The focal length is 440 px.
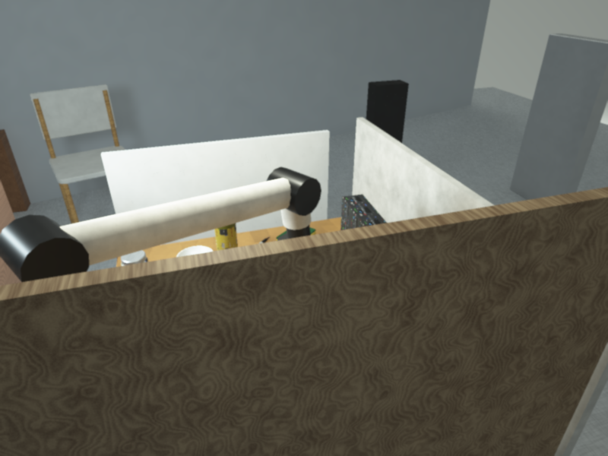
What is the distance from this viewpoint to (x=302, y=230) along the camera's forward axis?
0.859 meters

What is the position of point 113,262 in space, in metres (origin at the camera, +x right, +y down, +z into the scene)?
(-1.099, 0.200, 2.536)

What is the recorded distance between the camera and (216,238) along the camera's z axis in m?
1.260

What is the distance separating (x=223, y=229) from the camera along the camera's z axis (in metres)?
1.235

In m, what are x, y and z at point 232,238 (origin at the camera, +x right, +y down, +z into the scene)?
(-0.204, 0.029, 1.261)

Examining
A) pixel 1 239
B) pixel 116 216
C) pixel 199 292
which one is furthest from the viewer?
pixel 116 216

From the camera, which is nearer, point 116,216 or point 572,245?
point 572,245

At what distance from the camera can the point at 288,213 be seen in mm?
833

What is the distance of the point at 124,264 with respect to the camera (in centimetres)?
110.6

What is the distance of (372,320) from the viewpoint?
0.454 m

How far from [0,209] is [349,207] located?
901 millimetres

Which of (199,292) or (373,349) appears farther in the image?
(373,349)

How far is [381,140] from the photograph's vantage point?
1.250 metres

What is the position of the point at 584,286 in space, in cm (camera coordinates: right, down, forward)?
(34.4, 7.1, 53.8)

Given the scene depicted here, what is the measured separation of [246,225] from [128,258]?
2.002 ft

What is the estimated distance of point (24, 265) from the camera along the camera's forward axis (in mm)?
474

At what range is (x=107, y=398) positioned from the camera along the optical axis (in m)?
0.400

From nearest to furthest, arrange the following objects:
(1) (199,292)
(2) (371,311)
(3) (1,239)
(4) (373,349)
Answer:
(1) (199,292), (2) (371,311), (4) (373,349), (3) (1,239)

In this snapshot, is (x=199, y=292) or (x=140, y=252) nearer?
(x=199, y=292)

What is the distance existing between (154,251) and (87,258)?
85.2 centimetres

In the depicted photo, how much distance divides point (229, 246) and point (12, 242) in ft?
2.552

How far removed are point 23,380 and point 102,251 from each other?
0.690 feet

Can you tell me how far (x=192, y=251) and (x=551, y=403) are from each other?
3.266 feet
